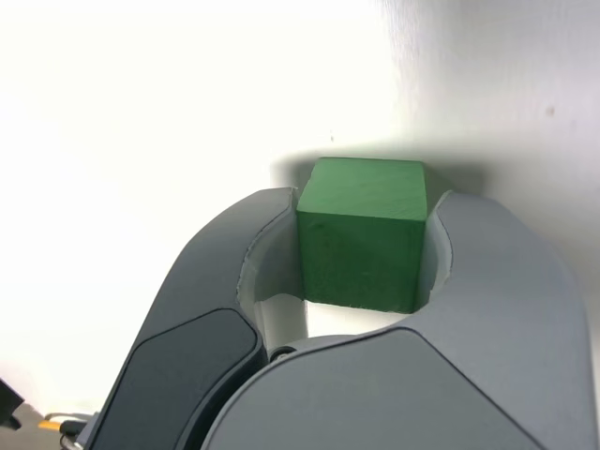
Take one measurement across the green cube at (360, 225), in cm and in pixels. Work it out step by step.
Real size ≈ 5.3 cm
Edges: (355, 308), (365, 159)
Size in pixels = √((365 − 355)² + (308 − 159)²) = 149 px
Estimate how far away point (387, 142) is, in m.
0.136
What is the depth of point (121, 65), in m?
0.145
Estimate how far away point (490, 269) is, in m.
0.072
